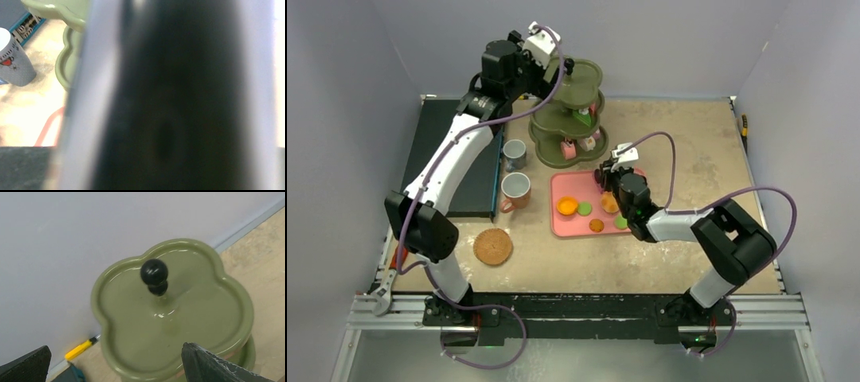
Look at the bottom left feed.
Prompt: Estimate the distance from the fingertips to the top tier @ (x=197, y=313).
Response: 14 cm

